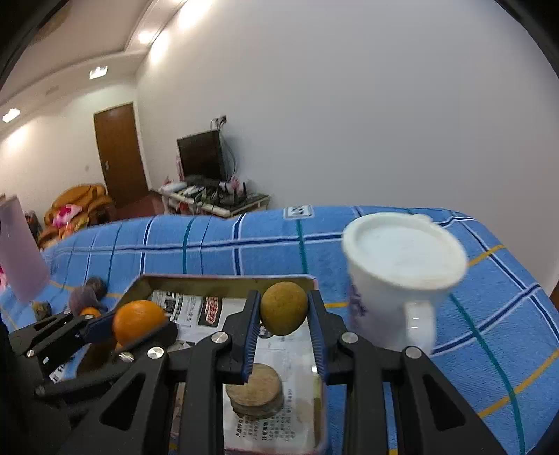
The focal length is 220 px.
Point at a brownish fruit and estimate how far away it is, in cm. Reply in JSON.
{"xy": [284, 305], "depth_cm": 10.6}
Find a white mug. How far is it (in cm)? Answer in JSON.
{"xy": [404, 263], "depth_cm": 12.7}
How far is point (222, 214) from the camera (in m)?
1.356
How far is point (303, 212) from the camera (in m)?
0.273
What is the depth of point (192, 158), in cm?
182.9
